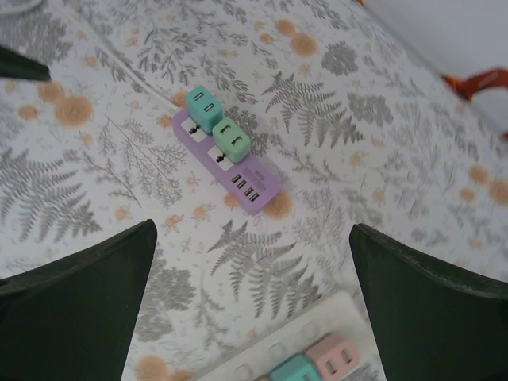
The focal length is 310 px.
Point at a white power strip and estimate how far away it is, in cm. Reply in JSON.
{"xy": [334, 313], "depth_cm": 34.8}
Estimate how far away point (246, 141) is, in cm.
33.9
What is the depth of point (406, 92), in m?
0.473
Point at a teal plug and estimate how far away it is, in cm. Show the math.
Position in the image: (230, 138)
Edge pixels: (216, 124), (246, 155)
Size in pixels = sqrt((246 - 216)^2 + (155 - 124)^2) = 43 px
Physical size ≈ 4.8 cm
Depth = focal length * physical size / size in pixels = 310 * 4.8 / 43 = 34.6 cm
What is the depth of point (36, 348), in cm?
7.0
